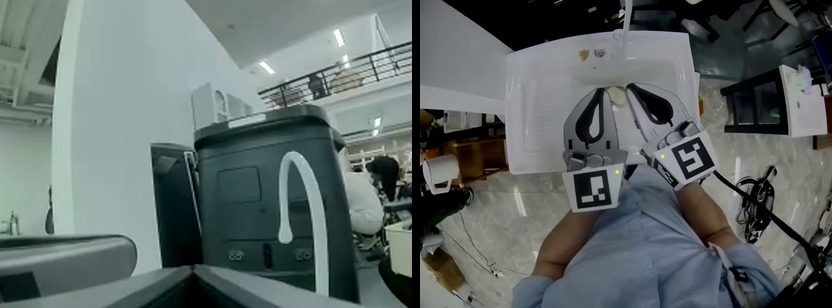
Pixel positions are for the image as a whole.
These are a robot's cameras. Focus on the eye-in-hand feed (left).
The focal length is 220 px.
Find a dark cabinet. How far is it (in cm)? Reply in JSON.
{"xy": [270, 183], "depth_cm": 69.3}
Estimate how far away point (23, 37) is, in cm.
180.2
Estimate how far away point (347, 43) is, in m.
4.526
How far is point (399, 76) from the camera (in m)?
3.704
